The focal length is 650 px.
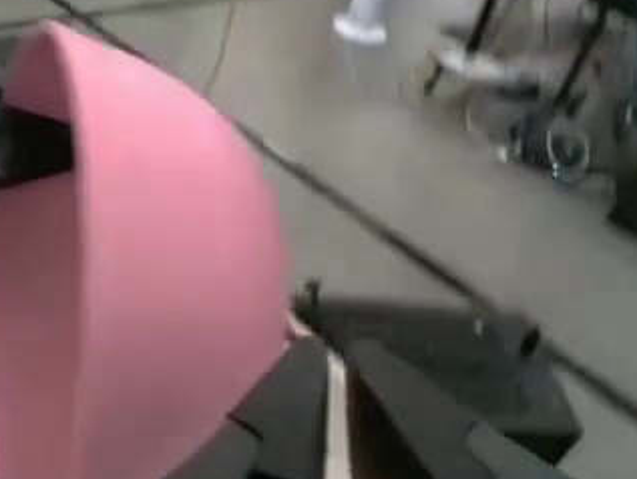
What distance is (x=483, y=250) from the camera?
7.091ft

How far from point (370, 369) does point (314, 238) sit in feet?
6.676

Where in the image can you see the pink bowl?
(133, 292)

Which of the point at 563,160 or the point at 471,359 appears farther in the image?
the point at 563,160

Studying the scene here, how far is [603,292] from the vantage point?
82.26 inches

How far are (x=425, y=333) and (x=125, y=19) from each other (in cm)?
274.7

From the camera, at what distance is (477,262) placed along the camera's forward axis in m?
2.101

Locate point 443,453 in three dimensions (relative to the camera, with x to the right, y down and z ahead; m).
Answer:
(0.013, 0.022, 0.067)

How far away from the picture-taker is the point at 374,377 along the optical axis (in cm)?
8.7

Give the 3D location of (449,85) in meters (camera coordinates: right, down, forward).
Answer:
(0.633, -0.753, 3.252)

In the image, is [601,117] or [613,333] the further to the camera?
[601,117]

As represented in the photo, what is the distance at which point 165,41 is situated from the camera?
306.1 cm

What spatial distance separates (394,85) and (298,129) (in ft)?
2.503

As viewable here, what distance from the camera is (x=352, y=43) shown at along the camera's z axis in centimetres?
350.6

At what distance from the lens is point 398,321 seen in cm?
99.9

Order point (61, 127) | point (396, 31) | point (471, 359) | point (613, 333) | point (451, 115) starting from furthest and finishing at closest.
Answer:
point (396, 31) > point (451, 115) > point (613, 333) > point (471, 359) > point (61, 127)

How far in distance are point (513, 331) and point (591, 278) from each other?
123.7 centimetres

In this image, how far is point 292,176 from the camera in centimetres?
237.7
